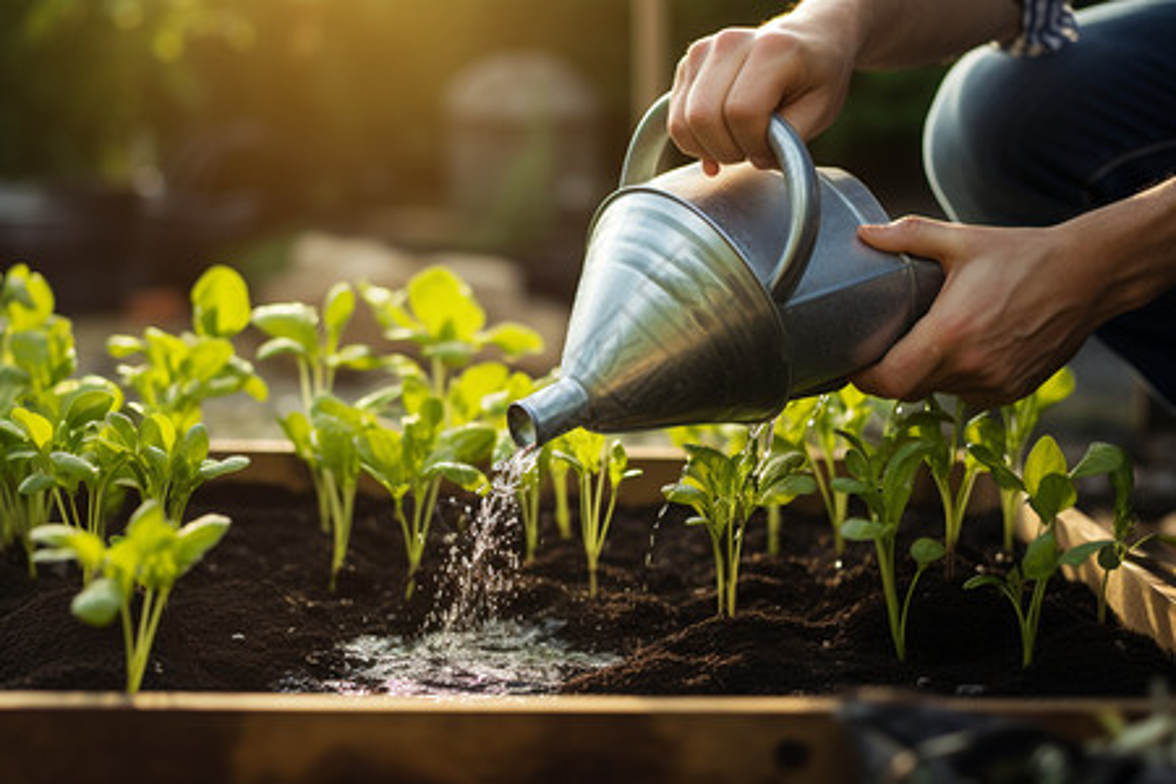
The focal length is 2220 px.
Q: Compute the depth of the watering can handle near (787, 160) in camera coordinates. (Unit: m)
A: 1.359 meters
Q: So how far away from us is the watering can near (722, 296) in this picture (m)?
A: 1.353 meters
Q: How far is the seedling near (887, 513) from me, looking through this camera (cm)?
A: 147.0 centimeters
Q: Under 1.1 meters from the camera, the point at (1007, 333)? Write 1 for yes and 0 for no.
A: 0
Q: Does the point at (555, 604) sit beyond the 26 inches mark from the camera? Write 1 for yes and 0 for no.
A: 1
